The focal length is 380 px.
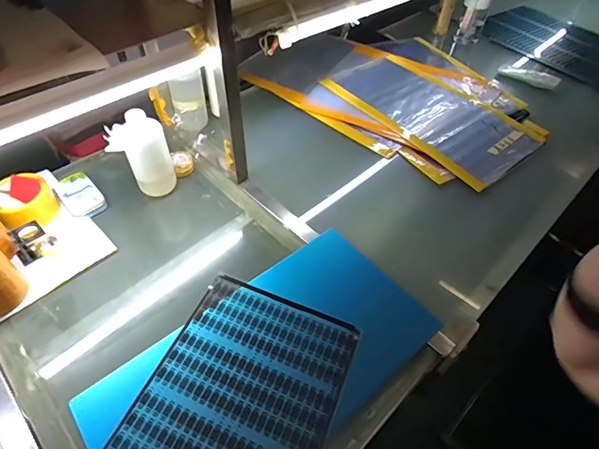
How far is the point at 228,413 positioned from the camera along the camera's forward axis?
1.699ft

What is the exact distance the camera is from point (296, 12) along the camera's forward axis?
66.4 centimetres

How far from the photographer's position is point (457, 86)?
114.8cm

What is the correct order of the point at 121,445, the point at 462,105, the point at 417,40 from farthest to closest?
the point at 417,40 > the point at 462,105 > the point at 121,445

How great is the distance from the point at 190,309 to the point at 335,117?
24.85 inches

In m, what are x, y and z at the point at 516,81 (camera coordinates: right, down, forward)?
(0.675, -0.446, 1.191)

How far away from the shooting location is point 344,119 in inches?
39.32

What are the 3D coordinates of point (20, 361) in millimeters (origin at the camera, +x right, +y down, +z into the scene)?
(-405, 199, 556)

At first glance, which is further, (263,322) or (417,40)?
(417,40)

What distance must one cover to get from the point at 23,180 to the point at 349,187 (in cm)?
69.6

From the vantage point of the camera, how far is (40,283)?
63.7cm

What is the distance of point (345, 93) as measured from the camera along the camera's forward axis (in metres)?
1.054

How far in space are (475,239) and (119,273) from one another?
0.743m

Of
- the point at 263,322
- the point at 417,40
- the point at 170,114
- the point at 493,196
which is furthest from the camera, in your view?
the point at 417,40

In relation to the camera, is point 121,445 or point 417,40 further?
point 417,40

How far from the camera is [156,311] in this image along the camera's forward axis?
23.69 inches

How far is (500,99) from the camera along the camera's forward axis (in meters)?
1.113

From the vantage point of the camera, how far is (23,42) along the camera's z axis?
1.596 ft

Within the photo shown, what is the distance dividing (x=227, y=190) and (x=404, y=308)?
42.6cm

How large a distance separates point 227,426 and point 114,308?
268mm

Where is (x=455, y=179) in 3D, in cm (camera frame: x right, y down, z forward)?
(34.6, -10.1, 84.9)

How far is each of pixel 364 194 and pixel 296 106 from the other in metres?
0.311
